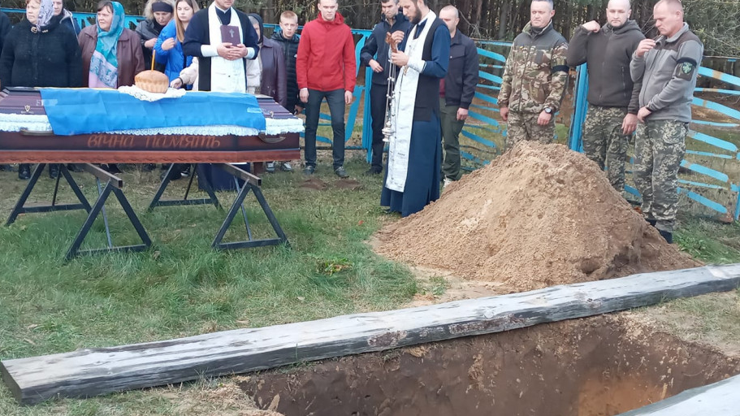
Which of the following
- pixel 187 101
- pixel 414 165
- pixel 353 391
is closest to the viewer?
pixel 353 391

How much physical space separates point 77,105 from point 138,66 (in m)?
2.79

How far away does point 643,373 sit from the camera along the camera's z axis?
4.47 metres

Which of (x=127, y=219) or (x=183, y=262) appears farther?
(x=127, y=219)

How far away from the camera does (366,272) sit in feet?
17.3

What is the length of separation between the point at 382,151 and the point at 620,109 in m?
3.16

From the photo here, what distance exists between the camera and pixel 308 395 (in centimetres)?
378

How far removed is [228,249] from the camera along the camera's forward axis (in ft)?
18.5

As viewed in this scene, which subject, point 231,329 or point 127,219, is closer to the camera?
point 231,329

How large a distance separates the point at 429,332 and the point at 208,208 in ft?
10.5

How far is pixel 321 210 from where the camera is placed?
7187 millimetres

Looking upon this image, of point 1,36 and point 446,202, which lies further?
point 1,36

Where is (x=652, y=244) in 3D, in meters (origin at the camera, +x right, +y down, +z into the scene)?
(2.00, 0.26, 5.76)

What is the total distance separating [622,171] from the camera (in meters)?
7.07

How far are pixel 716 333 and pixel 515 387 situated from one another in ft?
3.94

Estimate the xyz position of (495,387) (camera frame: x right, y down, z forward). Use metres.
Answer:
(0.66, 0.95, 4.31)

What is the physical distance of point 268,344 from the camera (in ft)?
12.5

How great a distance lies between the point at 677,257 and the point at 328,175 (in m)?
4.15

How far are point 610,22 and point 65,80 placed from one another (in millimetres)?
4932

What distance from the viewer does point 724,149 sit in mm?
7452

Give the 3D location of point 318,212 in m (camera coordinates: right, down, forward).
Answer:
(-0.45, 0.04, 7.07)

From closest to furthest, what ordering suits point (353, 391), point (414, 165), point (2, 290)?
point (353, 391) < point (2, 290) < point (414, 165)

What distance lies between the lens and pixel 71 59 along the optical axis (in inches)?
304
